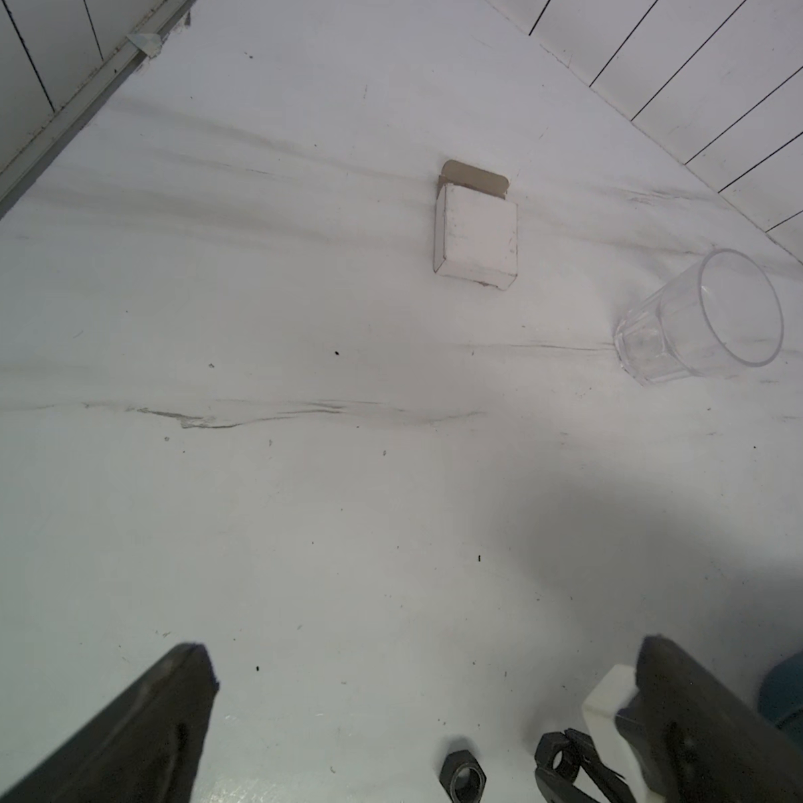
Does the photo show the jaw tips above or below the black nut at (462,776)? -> Above.
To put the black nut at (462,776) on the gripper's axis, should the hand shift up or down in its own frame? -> Down.
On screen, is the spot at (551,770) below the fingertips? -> Yep.
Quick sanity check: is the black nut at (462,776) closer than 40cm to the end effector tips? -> Yep.
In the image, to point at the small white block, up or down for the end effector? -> Up.
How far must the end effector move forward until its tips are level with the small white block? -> 29.8cm.
